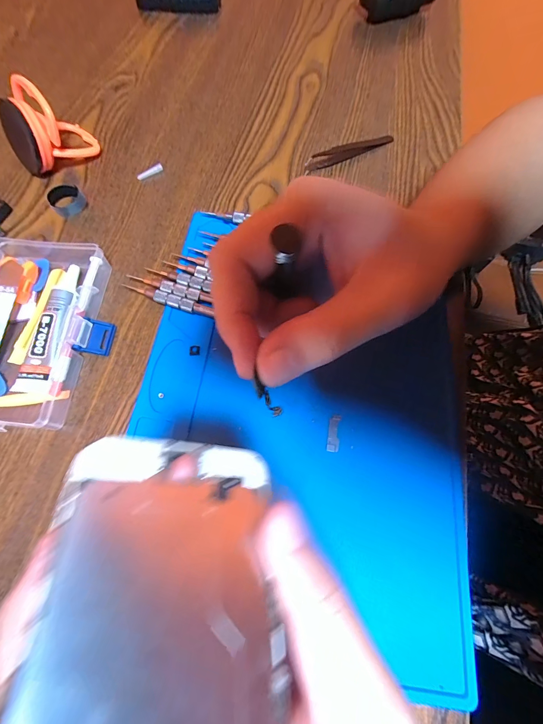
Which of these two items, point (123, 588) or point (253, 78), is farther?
point (253, 78)

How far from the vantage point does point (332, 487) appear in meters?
0.21

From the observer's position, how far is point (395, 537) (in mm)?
204

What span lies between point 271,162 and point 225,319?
27.9 centimetres

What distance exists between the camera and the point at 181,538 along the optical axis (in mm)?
96

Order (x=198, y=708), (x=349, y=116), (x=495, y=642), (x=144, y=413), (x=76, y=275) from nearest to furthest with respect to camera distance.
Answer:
(x=198, y=708), (x=144, y=413), (x=76, y=275), (x=495, y=642), (x=349, y=116)

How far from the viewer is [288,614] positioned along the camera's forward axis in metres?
0.09

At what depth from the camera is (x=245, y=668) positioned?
8.2 centimetres

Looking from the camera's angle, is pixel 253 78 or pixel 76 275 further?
pixel 253 78

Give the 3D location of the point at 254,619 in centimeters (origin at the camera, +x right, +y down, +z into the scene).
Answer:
(-0.5, 7.4, 8.9)

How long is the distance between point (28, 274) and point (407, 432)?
312 millimetres

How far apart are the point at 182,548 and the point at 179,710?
0.110 ft

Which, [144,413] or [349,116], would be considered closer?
[144,413]

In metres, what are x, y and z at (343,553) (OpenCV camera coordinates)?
(0.045, 0.121, 0.196)

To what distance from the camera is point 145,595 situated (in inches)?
3.32

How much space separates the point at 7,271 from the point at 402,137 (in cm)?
40.4

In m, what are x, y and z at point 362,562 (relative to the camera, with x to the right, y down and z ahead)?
(0.058, 0.127, 0.196)

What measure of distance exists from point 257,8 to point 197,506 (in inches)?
23.86

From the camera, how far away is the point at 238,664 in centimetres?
8.2

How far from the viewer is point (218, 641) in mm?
84

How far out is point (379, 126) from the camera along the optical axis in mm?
346

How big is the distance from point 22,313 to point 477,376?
23.69 inches

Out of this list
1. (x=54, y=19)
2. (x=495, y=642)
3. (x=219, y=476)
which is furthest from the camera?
(x=54, y=19)
